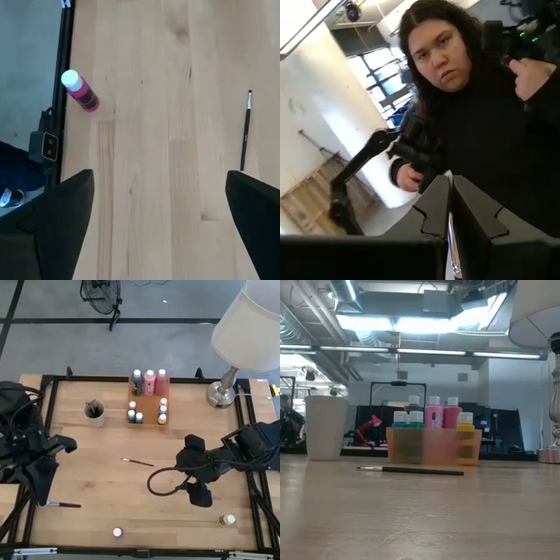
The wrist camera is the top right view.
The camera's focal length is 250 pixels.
Input: What's the camera's distance to the person @ (515, 133)? Tell me briefly.
Output: From the lens, the person @ (515, 133) is about 0.56 m away.
Input: between the surface at (329, 37) and the surface at (467, 158) which is further from camera
Use a full sentence.
Output: Out of the surface at (329, 37) and the surface at (467, 158), the one further from the camera is the surface at (329, 37).
Input: Report the depth value at the surface at (464, 155). Use a full sentence.
Output: The camera is separated from the surface at (464, 155) by 0.61 m.
